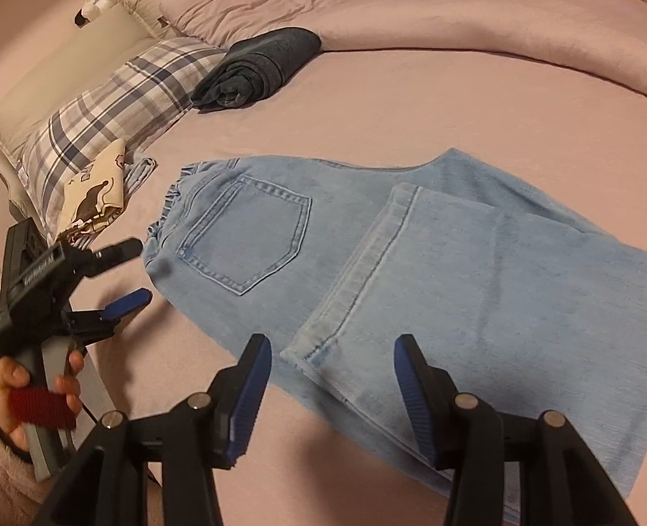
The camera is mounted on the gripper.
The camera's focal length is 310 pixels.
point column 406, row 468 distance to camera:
12.7 cm
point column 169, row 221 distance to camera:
27.6 cm
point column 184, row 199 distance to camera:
28.1 cm
